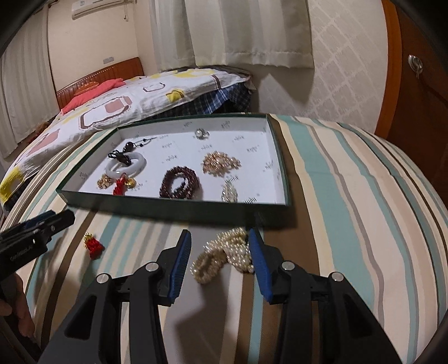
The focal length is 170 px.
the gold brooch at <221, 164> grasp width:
4.7 cm.
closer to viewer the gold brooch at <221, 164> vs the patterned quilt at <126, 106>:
The gold brooch.
